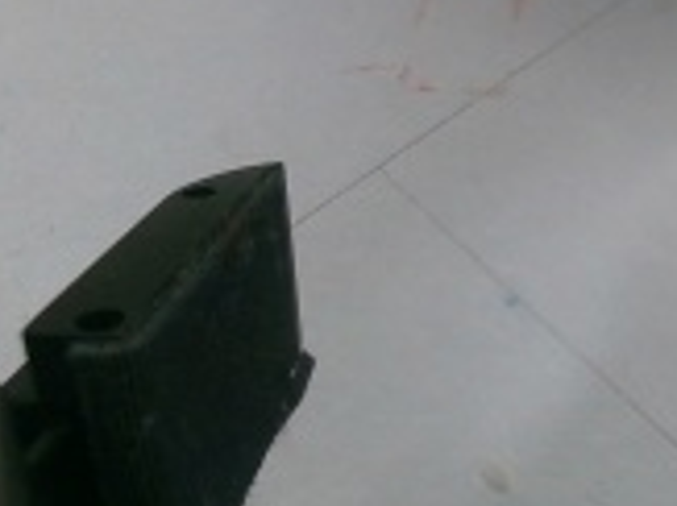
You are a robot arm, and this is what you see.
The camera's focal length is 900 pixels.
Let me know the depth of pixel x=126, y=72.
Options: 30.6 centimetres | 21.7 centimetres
21.7 centimetres
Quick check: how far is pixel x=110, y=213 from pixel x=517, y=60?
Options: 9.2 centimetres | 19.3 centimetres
9.2 centimetres
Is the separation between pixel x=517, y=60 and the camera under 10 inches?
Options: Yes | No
Yes
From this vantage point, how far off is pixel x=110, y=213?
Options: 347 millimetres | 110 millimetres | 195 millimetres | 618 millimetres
195 millimetres
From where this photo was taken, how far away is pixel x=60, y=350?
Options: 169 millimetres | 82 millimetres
82 millimetres
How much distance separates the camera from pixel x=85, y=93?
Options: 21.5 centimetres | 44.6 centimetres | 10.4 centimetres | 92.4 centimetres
21.5 centimetres
